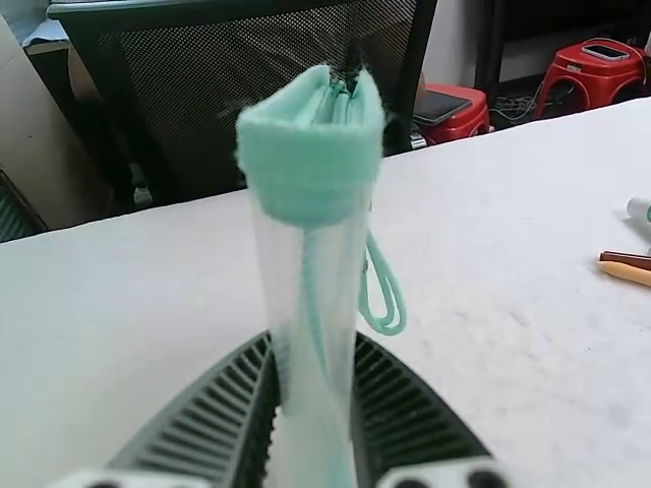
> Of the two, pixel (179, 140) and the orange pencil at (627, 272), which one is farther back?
Pixel (179, 140) is the farther one.
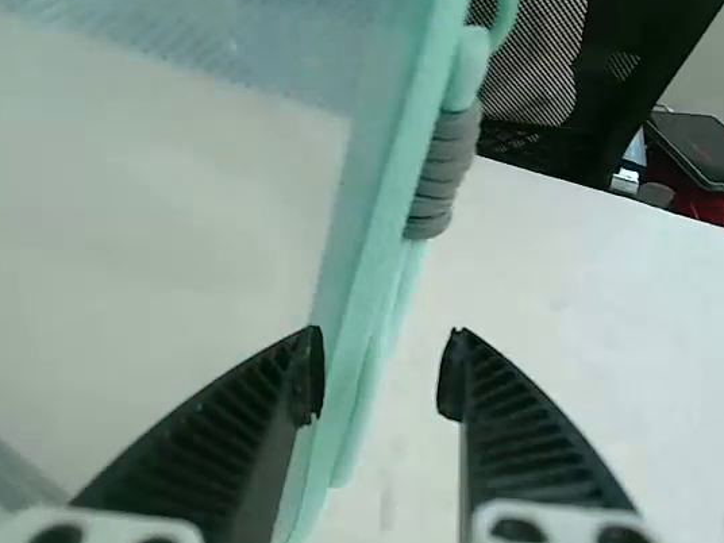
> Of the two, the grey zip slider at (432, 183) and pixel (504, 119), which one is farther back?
Pixel (504, 119) is the farther one.
